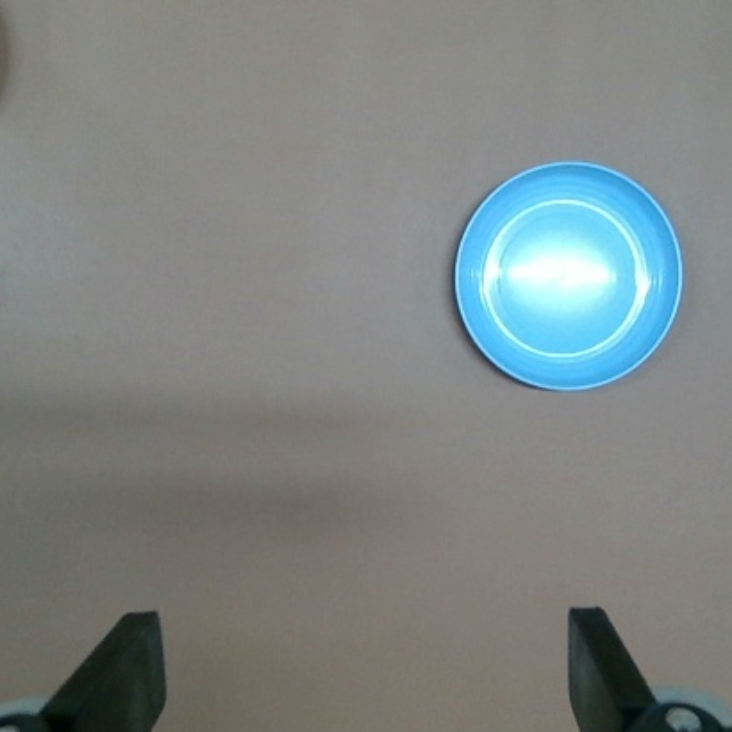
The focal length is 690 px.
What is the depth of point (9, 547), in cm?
63.4
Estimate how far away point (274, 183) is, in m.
0.61
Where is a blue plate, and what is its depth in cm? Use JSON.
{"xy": [570, 261], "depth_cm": 61.4}
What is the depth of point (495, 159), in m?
0.61
